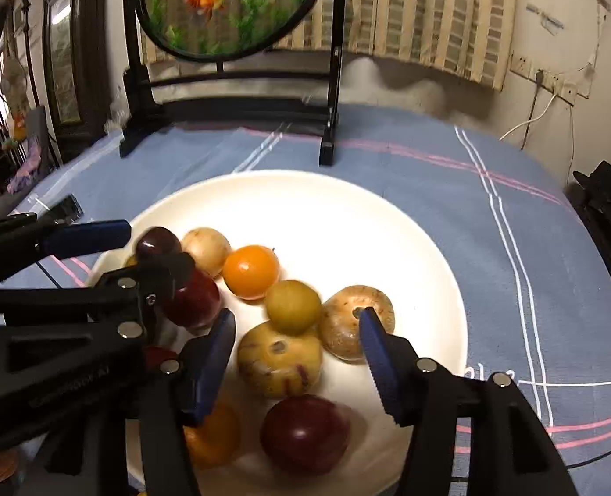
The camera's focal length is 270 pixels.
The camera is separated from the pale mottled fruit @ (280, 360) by 119 mm.
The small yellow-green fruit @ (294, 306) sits 120 mm from the camera.
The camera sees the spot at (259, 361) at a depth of 120 mm.
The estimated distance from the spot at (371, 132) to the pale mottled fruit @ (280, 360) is 372 mm.
